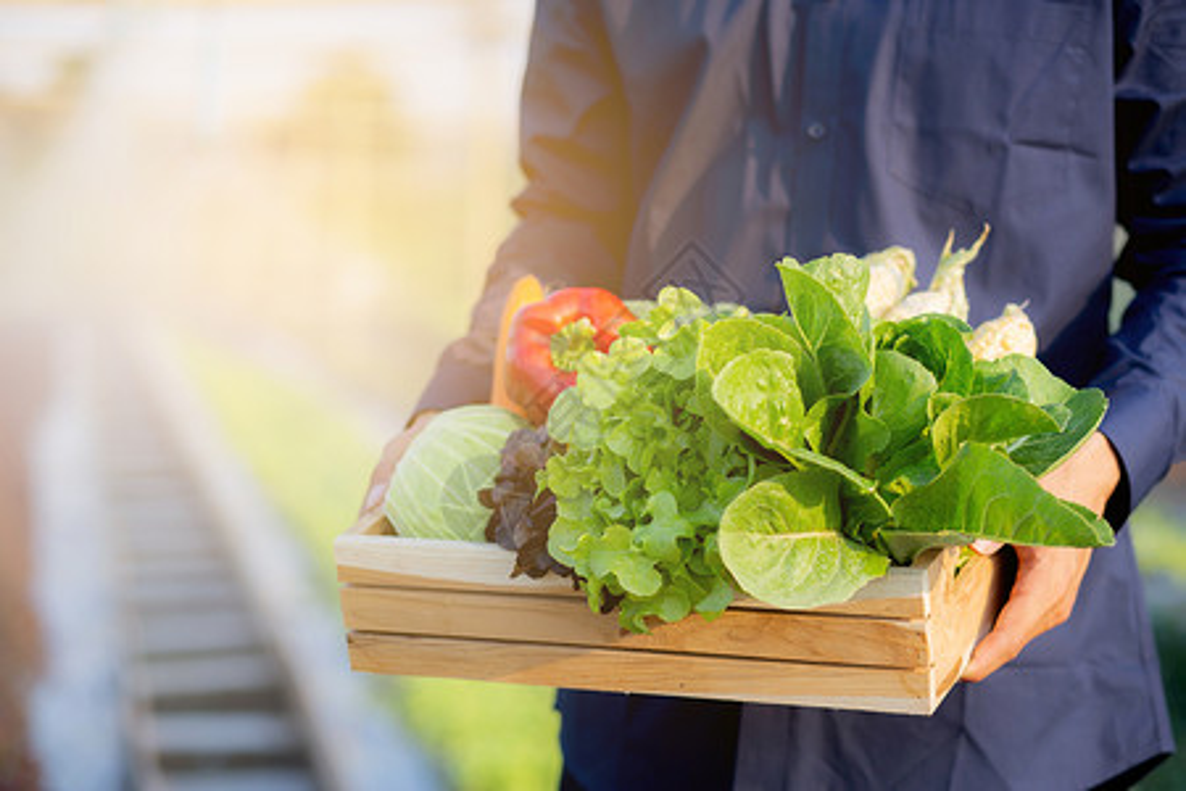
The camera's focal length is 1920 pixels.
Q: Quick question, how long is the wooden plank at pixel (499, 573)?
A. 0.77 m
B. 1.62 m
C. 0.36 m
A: C. 0.36 m
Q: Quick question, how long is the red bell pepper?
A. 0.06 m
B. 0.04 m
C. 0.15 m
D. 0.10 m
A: D. 0.10 m
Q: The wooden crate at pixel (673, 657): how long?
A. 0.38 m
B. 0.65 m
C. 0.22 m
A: A. 0.38 m
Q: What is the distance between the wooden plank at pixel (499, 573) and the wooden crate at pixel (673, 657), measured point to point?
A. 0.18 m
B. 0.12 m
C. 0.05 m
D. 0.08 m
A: B. 0.12 m
